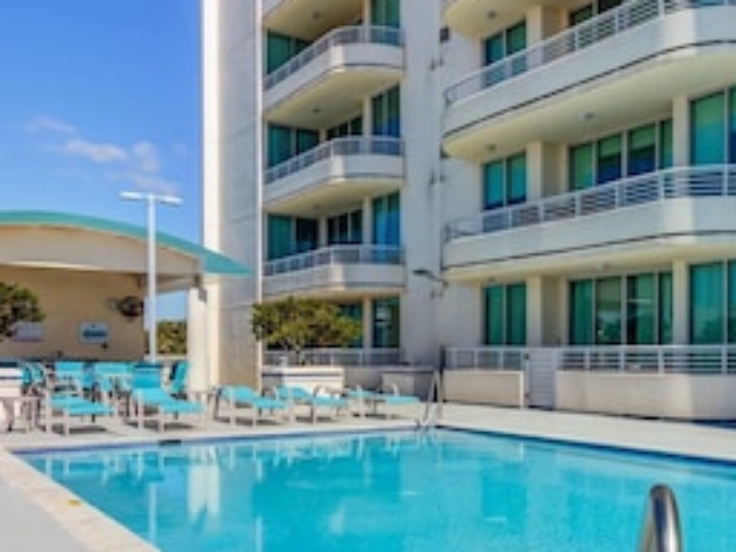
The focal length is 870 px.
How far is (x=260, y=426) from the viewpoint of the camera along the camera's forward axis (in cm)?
1662

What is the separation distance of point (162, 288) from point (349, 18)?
36.0 feet

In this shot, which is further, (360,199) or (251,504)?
(360,199)

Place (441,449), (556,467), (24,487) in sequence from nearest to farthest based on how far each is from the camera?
(24,487)
(556,467)
(441,449)

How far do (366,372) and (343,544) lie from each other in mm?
17419

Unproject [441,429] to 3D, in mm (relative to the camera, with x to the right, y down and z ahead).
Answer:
(1392, 2907, 16406)

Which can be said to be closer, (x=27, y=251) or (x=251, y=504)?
(x=251, y=504)

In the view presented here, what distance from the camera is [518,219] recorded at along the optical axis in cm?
2139

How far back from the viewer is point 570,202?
19.3 m

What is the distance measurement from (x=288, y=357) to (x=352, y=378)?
1974 millimetres

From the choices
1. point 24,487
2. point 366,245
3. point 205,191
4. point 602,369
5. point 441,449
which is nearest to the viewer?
point 24,487

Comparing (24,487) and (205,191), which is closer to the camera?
(24,487)

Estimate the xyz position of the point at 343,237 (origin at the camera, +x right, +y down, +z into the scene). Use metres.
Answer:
(-0.64, -1.24, 30.95)

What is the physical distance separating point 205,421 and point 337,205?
13.4 metres

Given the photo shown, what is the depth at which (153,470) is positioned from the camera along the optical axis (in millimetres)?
12720

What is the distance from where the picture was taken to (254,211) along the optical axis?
33.4 meters

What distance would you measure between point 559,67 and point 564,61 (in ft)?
0.76

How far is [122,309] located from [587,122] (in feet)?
57.1

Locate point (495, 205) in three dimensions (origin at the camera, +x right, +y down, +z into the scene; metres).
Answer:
(3.44, -1.85, 23.35)

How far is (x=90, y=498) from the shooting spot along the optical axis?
34.6 ft

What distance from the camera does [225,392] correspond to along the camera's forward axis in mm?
19332

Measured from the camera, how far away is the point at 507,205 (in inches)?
889

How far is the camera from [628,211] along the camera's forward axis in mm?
16730
